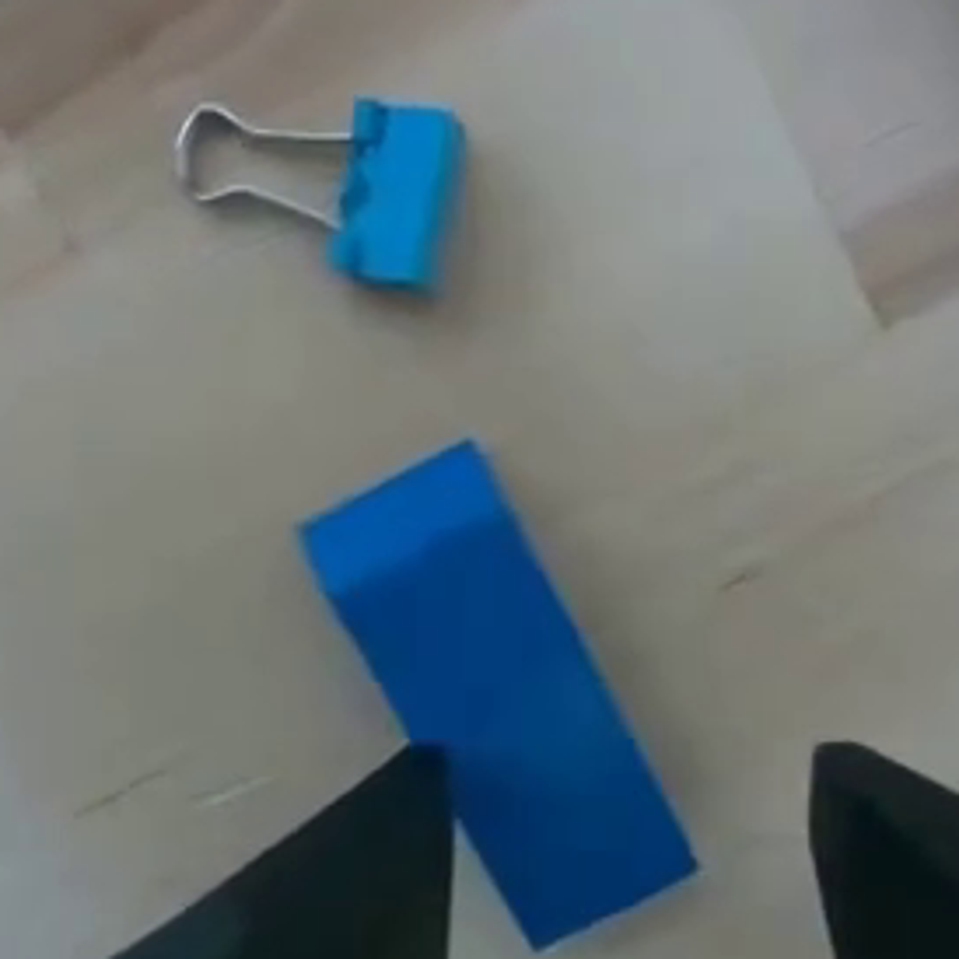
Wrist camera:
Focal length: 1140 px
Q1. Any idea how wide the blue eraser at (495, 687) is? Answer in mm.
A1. 18 mm

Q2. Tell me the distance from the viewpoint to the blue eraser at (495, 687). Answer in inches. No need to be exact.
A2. 4 in

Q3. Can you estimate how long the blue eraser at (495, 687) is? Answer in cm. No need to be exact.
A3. 5 cm

